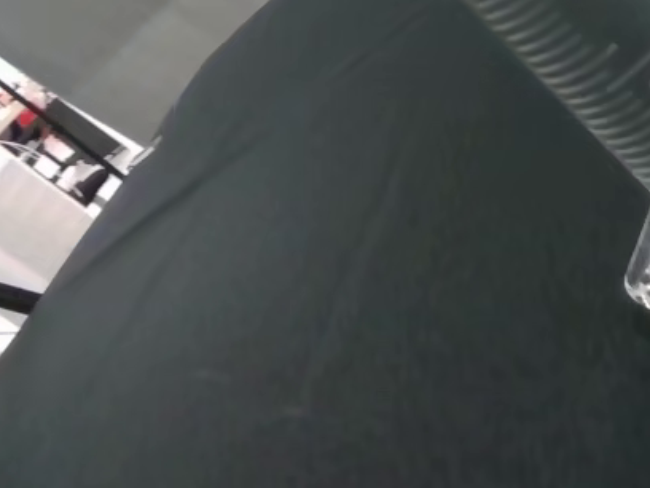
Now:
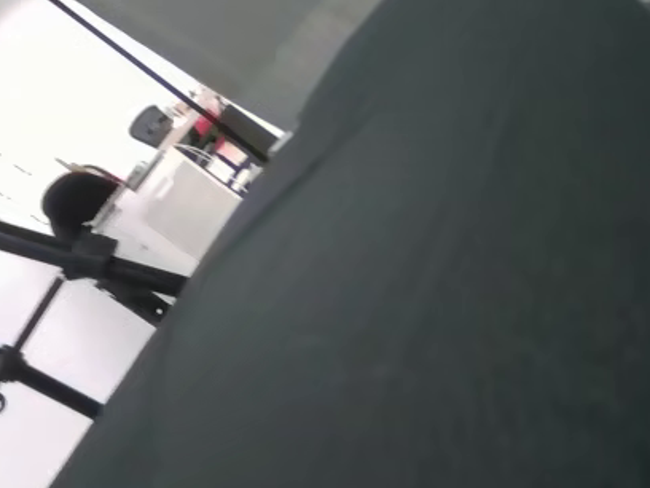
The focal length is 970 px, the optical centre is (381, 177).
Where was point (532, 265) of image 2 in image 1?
[450, 324]
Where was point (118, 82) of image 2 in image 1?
out of view
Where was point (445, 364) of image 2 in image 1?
[367, 414]
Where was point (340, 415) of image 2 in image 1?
[255, 457]
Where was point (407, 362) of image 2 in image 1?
[325, 409]
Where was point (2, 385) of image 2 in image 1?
out of view
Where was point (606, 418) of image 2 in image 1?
[538, 477]
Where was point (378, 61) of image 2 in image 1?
[251, 86]
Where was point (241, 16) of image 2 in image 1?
[82, 13]
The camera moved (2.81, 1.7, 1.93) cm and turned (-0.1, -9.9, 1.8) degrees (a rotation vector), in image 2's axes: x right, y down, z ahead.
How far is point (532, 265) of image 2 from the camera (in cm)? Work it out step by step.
Match in image 1: (450, 324)
Lens distortion: small
Without the rotation = (450, 324) rotated by (0.1, 9.9, -1.8) degrees = (627, 321)
Parallax in x = 627 - 532 = 95 px
Pixels from centre = 627 - 381 = 246 px
Depth = (focal length * move right - pixels from centre * move ahead) / parallax = (970 * 2.81 - 246 * 1.93) / 95 = (2725.7 - 474.78) / 95 = 2250.92 / 95 = 23.7 cm
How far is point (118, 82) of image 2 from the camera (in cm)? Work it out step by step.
Match in image 1: out of view, so can't triangulate
Depth by eye ≈ 666.8 cm
